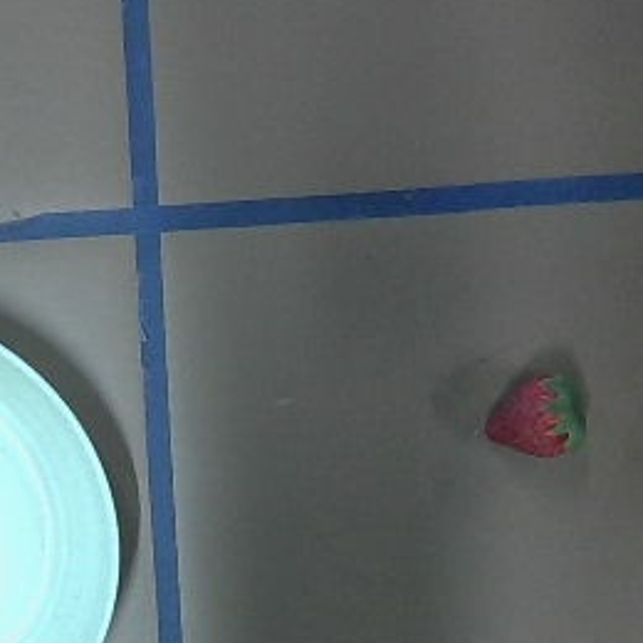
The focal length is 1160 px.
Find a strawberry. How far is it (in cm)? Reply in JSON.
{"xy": [537, 421], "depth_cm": 42.6}
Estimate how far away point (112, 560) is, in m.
0.451
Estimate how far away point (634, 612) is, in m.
0.473
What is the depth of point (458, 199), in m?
0.435
